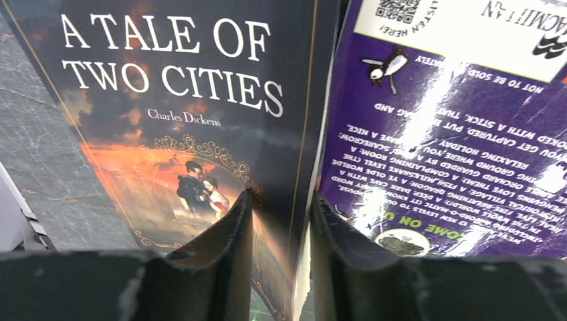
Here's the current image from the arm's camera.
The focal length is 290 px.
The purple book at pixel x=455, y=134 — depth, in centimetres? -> Close to 11.4 cm.
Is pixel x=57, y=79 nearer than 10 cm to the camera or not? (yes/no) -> No
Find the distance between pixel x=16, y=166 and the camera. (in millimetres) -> Maybe 229 mm.
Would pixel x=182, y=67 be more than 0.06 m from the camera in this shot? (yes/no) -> Yes
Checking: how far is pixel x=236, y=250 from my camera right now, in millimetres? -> It's about 77 mm away.
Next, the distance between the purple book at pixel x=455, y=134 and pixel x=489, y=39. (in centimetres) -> ~3.6 cm
